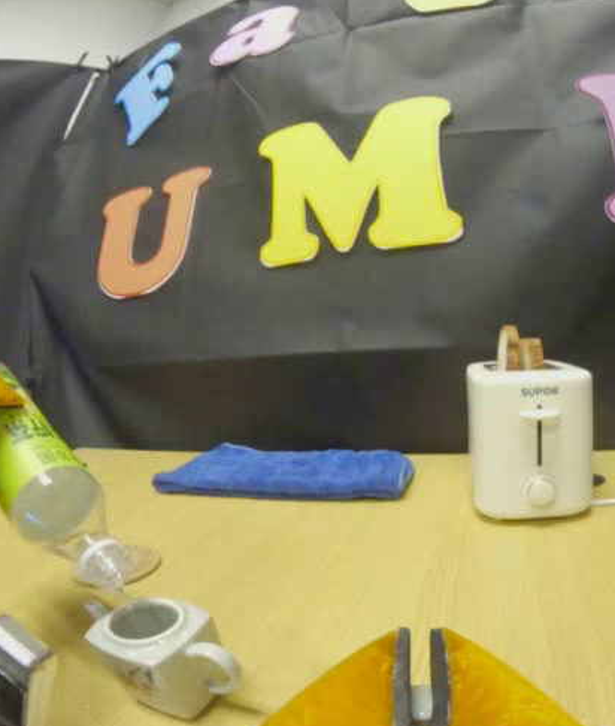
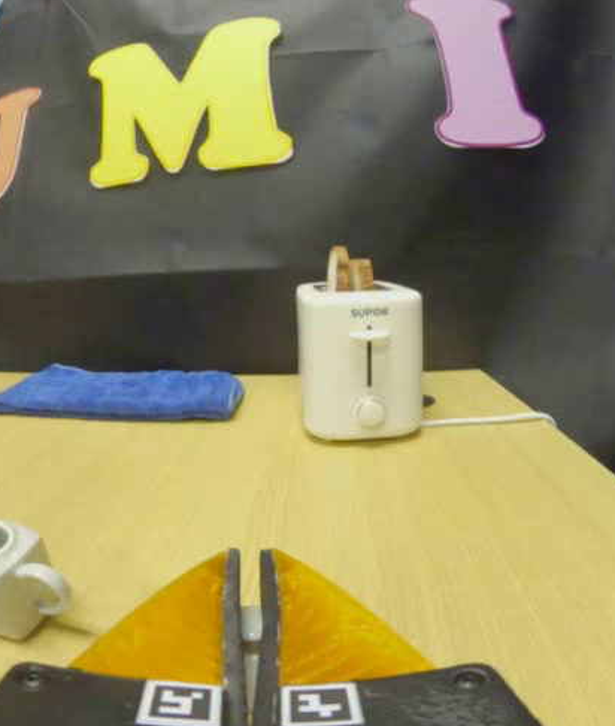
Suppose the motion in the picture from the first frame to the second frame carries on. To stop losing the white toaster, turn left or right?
left
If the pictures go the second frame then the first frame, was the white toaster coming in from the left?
yes
